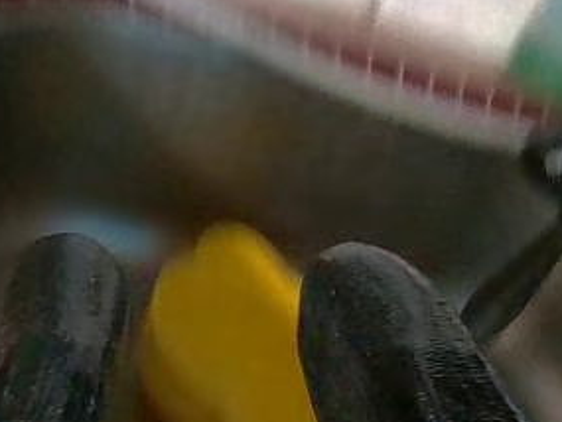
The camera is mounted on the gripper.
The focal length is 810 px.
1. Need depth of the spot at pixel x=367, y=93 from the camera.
43.1 centimetres
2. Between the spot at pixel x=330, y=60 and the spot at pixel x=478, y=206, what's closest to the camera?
the spot at pixel x=330, y=60
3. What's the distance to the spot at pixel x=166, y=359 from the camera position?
35.4 centimetres
